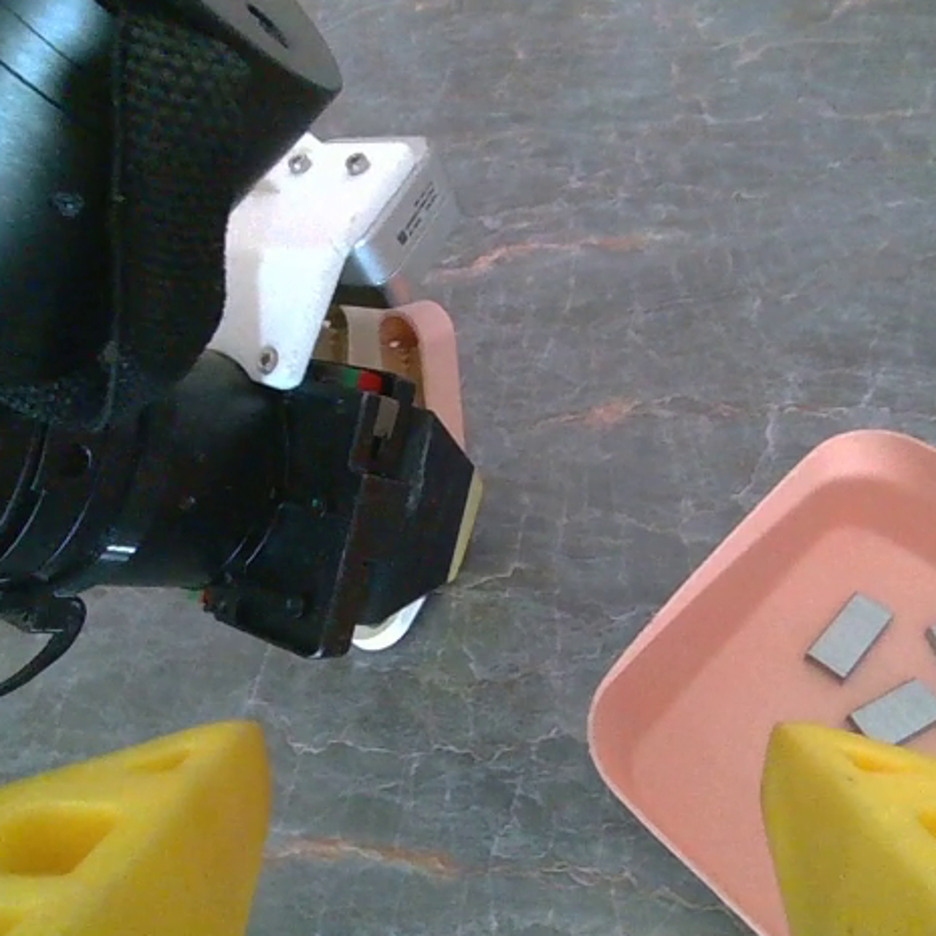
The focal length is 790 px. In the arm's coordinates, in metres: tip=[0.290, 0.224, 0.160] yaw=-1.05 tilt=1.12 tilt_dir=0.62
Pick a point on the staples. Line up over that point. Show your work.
Staples: pixel (904, 709)
Going straight down, the gripper lands at: (628, 927)
Gap right in the image ≈ 0.082 m
Gap up in the image ≈ 0.050 m
Image right, in the arm's axes = (cos(yaw), sin(yaw)) = (cos(-1.05), sin(-1.05)) = (0.498, -0.867)
Image up, in the arm's axes = (-sin(yaw), cos(yaw)) = (0.867, 0.498)
Move = gap right · image right + gap up · image up = 0.082 · (0.498, -0.867) + 0.050 · (0.867, 0.498) = (0.084, -0.046) m
New position = tip + move = (0.290, 0.224) + (0.084, -0.046) = (0.374, 0.178) m
Length of the move = √(0.084² + (-0.046)²) = 0.096 m
Lined up already (within 0.02 m)? 0.096 ≥ 0.02, so no
